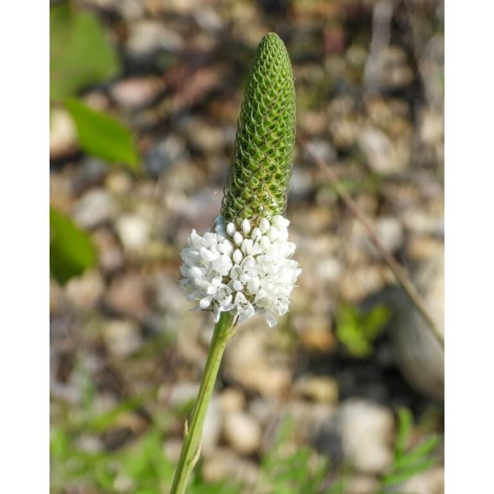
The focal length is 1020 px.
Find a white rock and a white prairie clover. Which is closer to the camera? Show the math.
White rock: pixel (366, 435), depth ≈ 29.0 cm
White prairie clover: pixel (244, 229), depth ≈ 15.7 cm
Depths: 15.7 < 29.0
Closer to the camera: white prairie clover
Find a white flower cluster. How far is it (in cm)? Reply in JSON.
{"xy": [242, 269], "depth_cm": 15.5}
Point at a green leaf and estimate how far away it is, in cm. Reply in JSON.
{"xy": [78, 52], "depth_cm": 23.7}
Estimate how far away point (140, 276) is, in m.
0.29
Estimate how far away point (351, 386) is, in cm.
29.0
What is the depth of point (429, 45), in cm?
26.8
